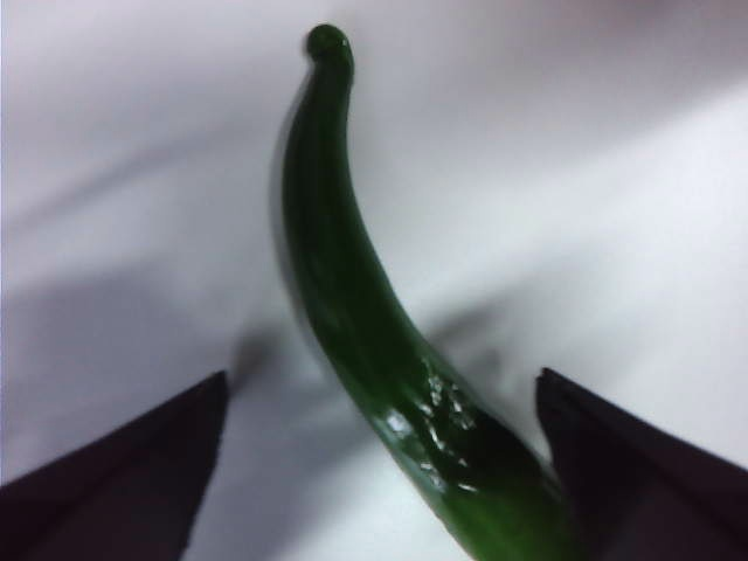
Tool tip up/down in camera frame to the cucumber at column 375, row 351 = up
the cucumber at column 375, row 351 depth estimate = 12.0 cm
